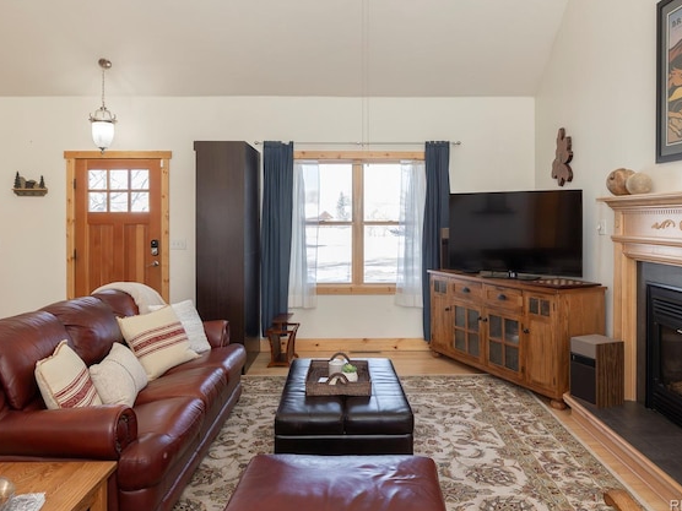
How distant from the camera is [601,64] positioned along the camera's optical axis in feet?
12.1

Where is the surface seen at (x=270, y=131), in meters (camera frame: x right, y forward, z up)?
(-0.78, 5.25, 1.38)

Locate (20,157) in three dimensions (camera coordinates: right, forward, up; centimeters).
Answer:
(-349, 525, 107)

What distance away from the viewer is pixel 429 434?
308 cm

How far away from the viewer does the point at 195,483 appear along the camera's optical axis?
253 centimetres

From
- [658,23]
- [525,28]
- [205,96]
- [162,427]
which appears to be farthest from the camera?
[205,96]

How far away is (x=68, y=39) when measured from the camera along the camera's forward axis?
180 inches

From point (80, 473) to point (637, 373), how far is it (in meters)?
3.36

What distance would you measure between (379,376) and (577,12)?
3563 mm

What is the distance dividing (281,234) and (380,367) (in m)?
2.33

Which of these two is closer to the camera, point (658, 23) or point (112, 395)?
point (112, 395)

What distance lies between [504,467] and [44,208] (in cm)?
520

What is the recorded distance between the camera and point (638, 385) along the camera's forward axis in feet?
10.6

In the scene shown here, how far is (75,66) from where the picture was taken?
4844 millimetres

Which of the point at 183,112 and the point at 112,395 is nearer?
the point at 112,395

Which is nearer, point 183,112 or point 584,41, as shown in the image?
point 584,41

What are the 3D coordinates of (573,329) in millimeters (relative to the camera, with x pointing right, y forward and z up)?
(1774, 3530, -561)

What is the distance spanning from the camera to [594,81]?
3.81 m

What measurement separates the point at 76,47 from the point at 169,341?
10.9ft

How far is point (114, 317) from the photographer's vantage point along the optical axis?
3068 millimetres

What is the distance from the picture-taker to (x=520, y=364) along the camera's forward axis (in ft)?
12.6

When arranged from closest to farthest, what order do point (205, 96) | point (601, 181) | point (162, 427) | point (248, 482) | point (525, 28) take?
point (248, 482)
point (162, 427)
point (601, 181)
point (525, 28)
point (205, 96)

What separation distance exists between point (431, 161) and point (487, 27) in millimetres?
1387
